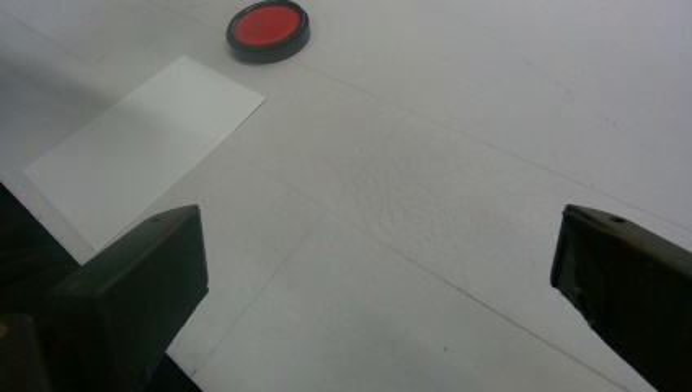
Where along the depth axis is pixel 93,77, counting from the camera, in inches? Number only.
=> 11.6
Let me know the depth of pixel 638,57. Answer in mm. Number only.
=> 247
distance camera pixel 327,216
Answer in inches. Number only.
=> 8.1
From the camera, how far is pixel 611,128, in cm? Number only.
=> 21.8
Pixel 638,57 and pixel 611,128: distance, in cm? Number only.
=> 7.5
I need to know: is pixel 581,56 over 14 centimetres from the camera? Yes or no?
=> Yes.
